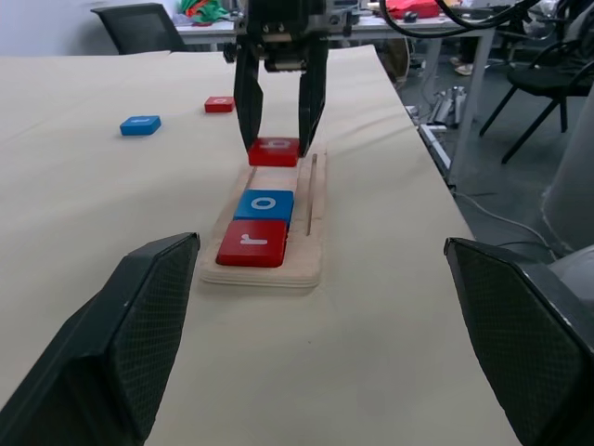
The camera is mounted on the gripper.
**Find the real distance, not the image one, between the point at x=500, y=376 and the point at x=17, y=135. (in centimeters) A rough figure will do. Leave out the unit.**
50

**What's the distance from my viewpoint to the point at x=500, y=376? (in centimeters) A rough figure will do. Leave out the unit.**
8

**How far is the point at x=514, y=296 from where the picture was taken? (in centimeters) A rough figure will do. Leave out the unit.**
7

